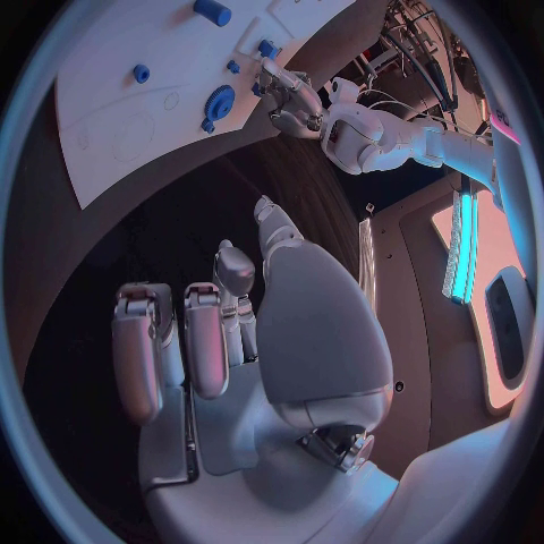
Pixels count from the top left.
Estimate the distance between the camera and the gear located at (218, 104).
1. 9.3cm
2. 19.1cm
2

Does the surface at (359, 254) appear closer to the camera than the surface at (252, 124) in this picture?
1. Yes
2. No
2

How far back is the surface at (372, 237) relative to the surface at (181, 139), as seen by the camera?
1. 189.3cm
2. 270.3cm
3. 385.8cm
1

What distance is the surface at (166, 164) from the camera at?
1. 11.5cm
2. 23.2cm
2

